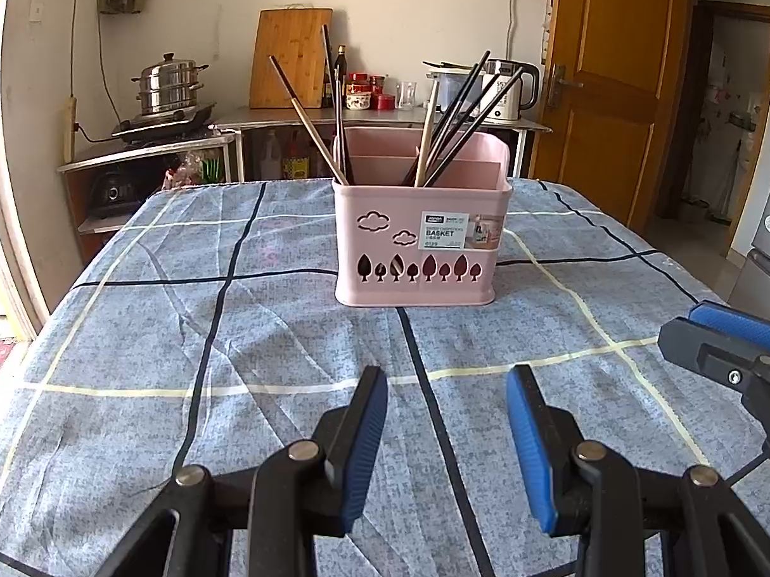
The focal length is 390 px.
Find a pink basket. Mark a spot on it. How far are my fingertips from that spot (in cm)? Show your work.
Where the fingertips would meet: pixel (443, 377), depth: about 13.1 cm
Pink basket: pixel (409, 247), depth: about 32.3 cm
Ahead = object depth - fingertip depth = 32.3 - 13.1 = 19.2 cm
Right of the fingertips: about -2.8 cm
Down from the fingertips: about -5.8 cm
Straight-line distance = sqrt(ahead^2 + right^2 + down^2) = sqrt(19.2^2 + (-2.8)^2 + (-5.8)^2) = 20.3 cm
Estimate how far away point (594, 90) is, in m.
1.434
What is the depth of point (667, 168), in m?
2.783
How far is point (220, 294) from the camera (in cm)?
31.8
